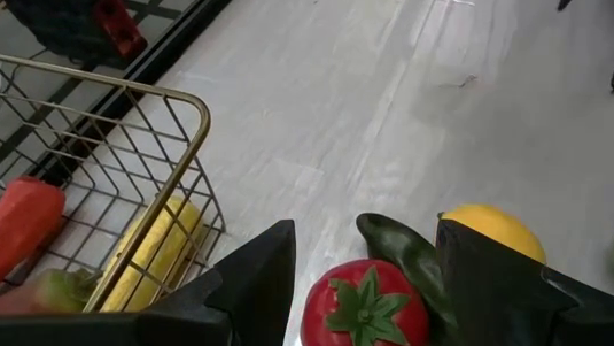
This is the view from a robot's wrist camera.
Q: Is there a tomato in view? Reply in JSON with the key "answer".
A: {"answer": "yes"}
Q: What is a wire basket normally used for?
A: It is normally used for holding or carrying things.
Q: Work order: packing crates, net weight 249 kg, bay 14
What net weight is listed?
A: The listed net weight is 249 kg.
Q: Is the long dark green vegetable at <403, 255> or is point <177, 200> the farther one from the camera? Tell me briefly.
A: Point <177, 200>, I'd say.
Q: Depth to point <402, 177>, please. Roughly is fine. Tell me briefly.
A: Depth: 292 millimetres.
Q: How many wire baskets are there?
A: There is one wire basket.
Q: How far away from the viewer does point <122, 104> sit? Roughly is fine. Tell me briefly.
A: 367 millimetres.
